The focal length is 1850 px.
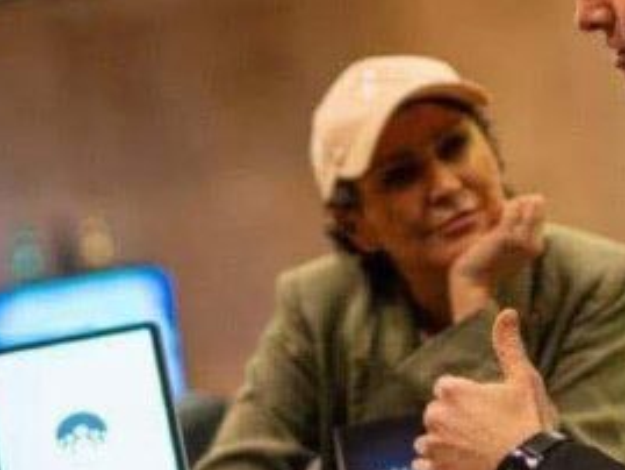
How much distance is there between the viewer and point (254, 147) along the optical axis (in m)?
6.58

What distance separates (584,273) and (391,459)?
0.40 m

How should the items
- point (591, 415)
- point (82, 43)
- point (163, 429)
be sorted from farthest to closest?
point (82, 43) → point (591, 415) → point (163, 429)

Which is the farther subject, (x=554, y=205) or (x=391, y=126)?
(x=554, y=205)

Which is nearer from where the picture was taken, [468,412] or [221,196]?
[468,412]

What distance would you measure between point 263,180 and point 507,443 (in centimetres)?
519

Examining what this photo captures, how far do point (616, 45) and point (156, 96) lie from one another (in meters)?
5.05

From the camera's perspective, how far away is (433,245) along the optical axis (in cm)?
235

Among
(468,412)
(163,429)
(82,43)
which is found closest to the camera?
(468,412)

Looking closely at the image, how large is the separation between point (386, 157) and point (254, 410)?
0.37 meters

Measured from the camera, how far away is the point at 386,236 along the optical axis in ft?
7.83

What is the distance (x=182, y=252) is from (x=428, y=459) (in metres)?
5.07

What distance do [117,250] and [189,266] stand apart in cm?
26

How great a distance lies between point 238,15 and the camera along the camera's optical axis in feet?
21.3

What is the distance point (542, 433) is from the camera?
4.68ft

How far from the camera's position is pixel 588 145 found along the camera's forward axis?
22.3 feet

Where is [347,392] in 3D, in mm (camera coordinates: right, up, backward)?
(43, -197, -2333)

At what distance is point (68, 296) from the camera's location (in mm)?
5224

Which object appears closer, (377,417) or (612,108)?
(377,417)

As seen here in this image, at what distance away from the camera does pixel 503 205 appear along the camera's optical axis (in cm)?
236

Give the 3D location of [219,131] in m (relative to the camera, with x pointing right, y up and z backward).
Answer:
(-0.33, 0.37, -6.56)

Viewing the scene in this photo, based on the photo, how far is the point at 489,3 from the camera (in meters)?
6.69

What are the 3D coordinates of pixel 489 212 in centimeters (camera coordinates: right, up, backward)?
(22, 3, -237)
